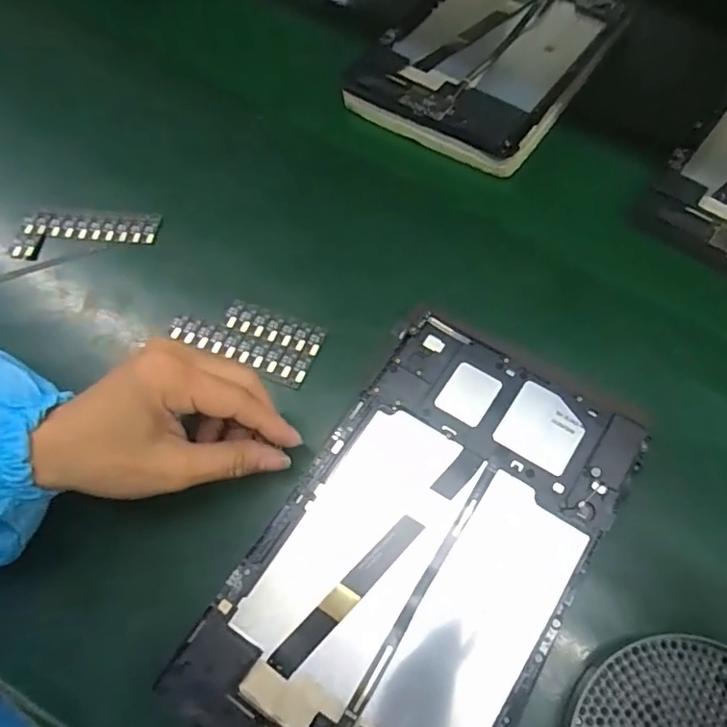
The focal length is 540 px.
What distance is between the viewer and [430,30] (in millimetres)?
459

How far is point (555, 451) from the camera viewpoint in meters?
0.275

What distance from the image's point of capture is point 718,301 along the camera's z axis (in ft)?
1.060

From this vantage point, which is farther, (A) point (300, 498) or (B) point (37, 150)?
(B) point (37, 150)

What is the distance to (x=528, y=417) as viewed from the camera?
11.21 inches

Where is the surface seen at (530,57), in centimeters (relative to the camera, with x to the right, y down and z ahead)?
(13.4, -23.9, 42.2)

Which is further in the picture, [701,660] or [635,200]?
[635,200]

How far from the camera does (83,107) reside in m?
0.926

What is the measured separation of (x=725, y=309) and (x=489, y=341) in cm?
16.1

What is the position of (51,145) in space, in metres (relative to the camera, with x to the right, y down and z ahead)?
(-0.500, -0.354, 0.996)

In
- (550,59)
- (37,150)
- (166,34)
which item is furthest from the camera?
(37,150)

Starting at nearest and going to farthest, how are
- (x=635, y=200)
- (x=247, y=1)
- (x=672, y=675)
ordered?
1. (x=672, y=675)
2. (x=635, y=200)
3. (x=247, y=1)

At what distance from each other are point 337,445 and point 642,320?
0.682 ft

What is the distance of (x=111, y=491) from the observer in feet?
0.914

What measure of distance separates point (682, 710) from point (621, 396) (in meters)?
0.161

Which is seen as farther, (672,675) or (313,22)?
(313,22)

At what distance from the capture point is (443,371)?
0.304 meters

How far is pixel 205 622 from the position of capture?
268 millimetres

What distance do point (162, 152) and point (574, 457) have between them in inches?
35.21

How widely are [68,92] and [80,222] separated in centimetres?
61.6

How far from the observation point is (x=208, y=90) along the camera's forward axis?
763 mm

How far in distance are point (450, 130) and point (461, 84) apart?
0.041 meters

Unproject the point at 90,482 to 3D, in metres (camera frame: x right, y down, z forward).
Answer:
(-0.127, 0.058, 0.276)
